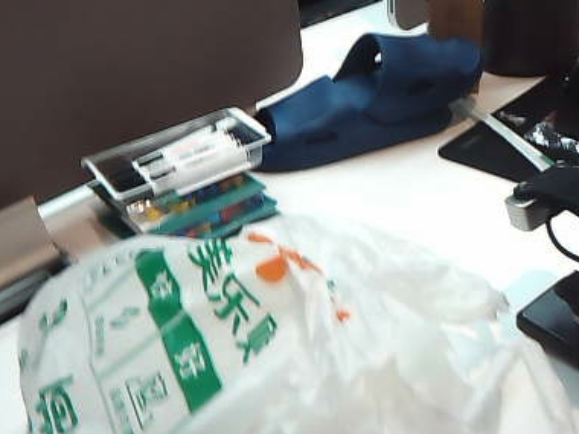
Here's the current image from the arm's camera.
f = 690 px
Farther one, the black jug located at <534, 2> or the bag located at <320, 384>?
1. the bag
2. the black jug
2

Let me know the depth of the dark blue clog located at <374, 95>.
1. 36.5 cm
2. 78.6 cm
2

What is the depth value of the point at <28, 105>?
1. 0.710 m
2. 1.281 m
1

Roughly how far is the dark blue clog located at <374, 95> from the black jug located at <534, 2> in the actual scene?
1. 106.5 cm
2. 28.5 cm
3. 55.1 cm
2

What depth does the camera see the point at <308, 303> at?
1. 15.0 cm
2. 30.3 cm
2

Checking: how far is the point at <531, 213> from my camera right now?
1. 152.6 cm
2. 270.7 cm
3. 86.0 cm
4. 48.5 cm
4

